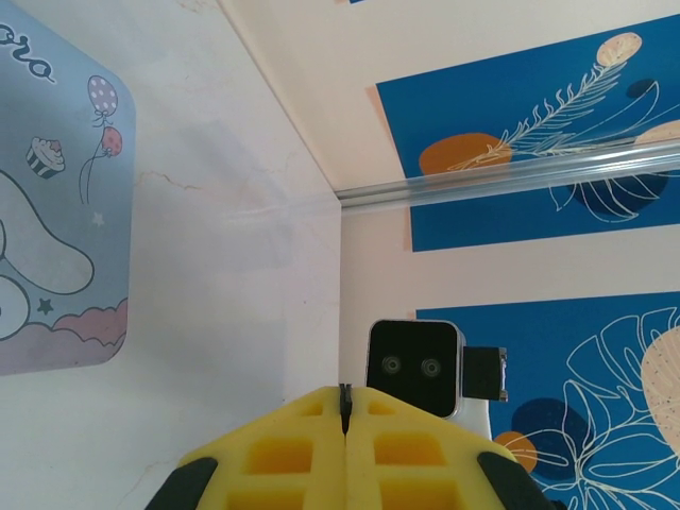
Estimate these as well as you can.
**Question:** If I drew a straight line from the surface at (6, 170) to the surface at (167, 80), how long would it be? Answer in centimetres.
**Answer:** 23.8 centimetres

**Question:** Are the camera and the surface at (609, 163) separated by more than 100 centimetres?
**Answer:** no

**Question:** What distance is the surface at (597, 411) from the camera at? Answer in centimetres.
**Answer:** 60.1 centimetres

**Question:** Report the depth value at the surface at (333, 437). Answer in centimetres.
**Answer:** 6.9 centimetres

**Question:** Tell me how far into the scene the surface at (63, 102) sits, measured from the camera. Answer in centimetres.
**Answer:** 16.2 centimetres

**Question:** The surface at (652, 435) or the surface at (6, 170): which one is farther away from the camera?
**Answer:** the surface at (652, 435)

